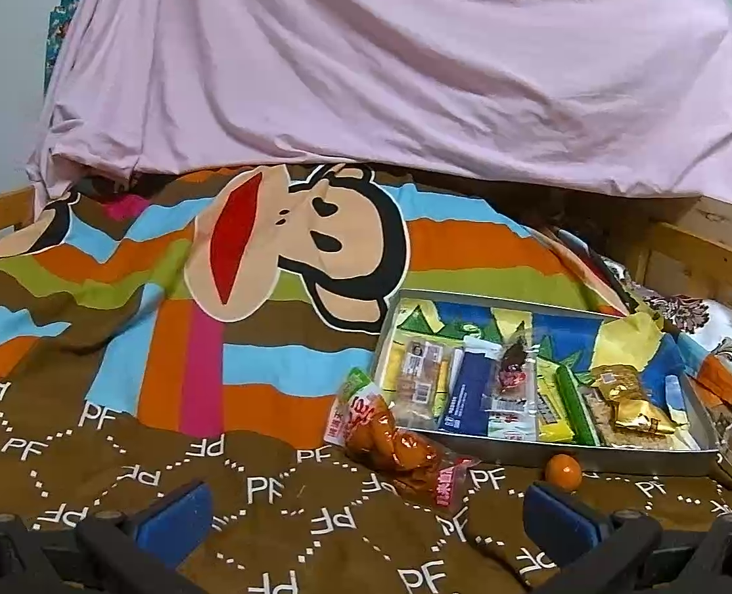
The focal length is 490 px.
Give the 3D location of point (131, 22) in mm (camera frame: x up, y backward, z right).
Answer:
(557, -765, -451)

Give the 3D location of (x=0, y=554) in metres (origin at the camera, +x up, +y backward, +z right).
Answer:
(-0.047, -0.065, -0.072)

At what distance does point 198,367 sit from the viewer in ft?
1.494

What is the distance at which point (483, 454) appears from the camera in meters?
0.388

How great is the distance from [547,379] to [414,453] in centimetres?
21.4

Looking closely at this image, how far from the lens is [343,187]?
71.6 centimetres

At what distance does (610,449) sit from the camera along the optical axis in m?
0.363

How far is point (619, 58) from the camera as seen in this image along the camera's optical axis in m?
0.663

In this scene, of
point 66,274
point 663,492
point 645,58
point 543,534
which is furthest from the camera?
point 645,58

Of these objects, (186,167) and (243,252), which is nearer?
(243,252)

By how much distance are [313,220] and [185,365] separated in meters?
0.284

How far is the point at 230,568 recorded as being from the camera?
24.6 centimetres

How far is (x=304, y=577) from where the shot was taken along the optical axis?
0.246 metres

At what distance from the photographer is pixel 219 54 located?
80.3 centimetres

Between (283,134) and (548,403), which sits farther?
(283,134)

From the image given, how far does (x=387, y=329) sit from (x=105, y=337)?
0.305 meters

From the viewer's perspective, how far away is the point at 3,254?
20.79 inches

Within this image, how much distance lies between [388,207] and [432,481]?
0.444m

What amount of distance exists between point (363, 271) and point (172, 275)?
240 millimetres

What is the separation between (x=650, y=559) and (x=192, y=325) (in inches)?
19.47

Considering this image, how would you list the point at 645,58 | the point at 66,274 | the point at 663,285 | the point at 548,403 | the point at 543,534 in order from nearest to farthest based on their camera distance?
the point at 543,534, the point at 548,403, the point at 66,274, the point at 645,58, the point at 663,285

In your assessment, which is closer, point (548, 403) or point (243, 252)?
point (548, 403)

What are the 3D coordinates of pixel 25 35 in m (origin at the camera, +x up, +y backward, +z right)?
(0.697, -0.868, -0.836)
